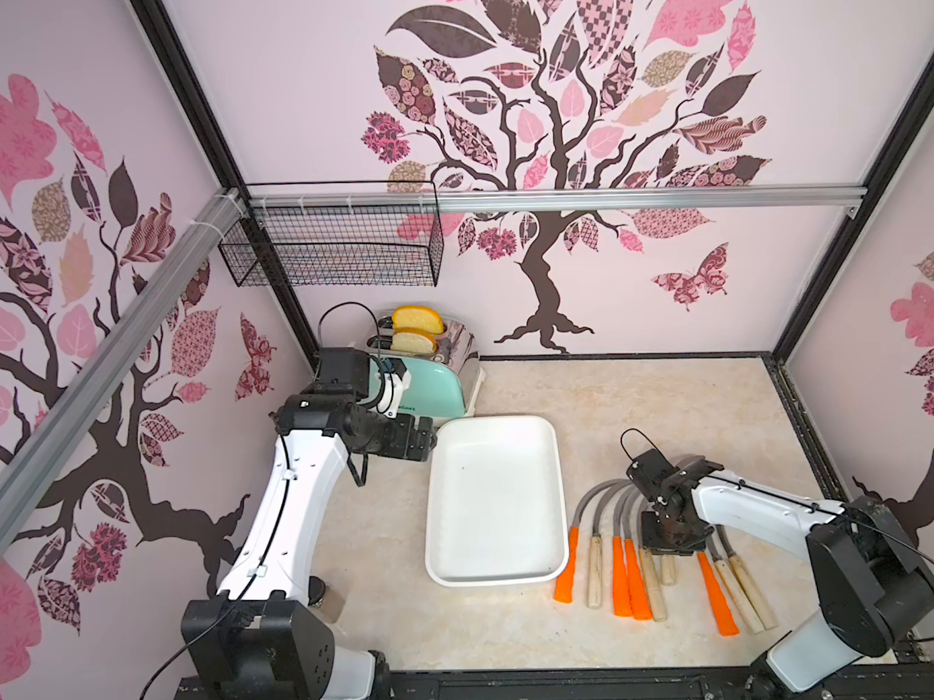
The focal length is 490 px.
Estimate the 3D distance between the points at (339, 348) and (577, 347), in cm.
74.5
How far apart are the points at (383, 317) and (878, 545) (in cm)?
93.1
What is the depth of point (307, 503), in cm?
47.1
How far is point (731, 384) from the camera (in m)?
1.189
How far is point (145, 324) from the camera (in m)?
0.675
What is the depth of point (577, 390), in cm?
117.7
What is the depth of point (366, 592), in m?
0.881
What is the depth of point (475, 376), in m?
1.153
